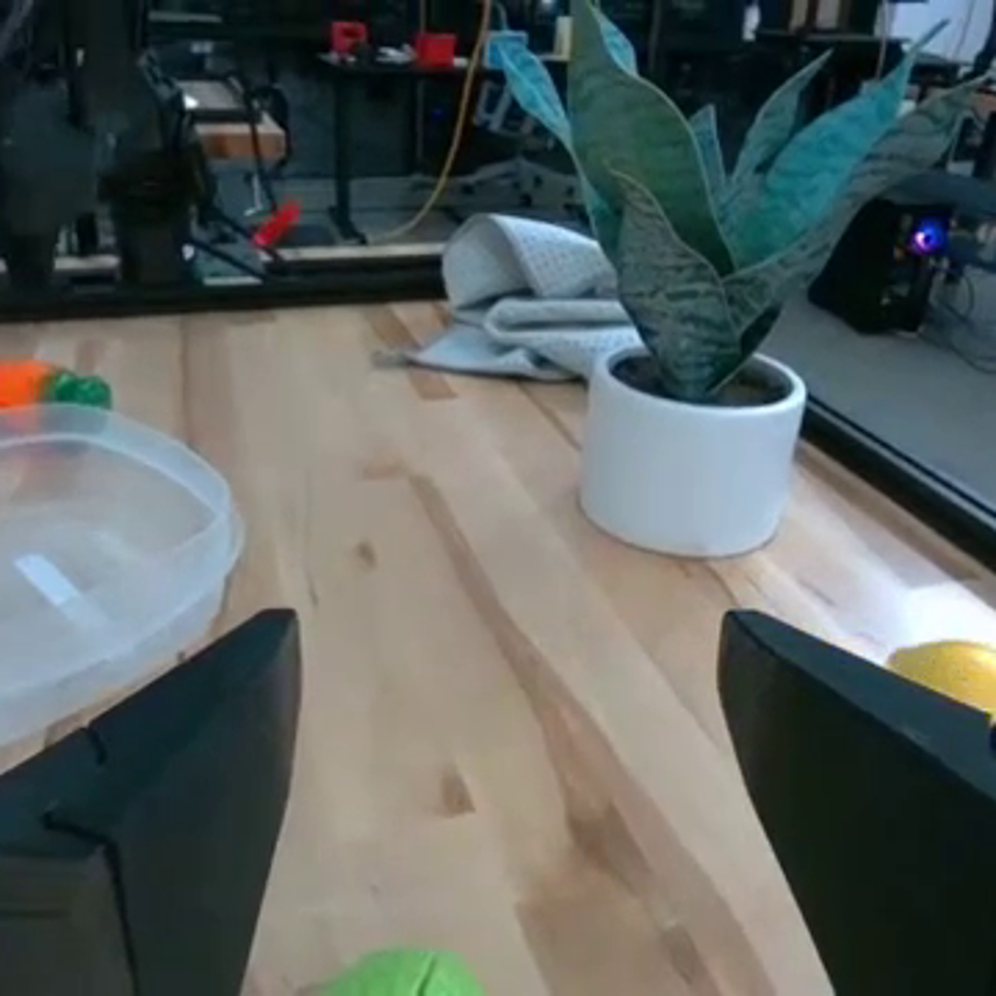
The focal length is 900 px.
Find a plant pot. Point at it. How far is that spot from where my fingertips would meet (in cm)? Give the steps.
Where the fingertips would meet: at (537, 647), depth ≈ 10.9 cm
Plant pot: at (684, 460), depth ≈ 39.6 cm
Forward = object depth - fingertip depth = 39.6 - 10.9 = 28.7 cm
Right of the fingertips ≈ 9.3 cm
Down from the fingertips ≈ -3.3 cm
Distance = √(forward² + right² + down²) = √(28.7² + 9.3² + (-3.3)²) = 30.3 cm
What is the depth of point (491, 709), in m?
0.324
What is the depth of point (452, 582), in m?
0.394
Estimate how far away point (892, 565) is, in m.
0.417
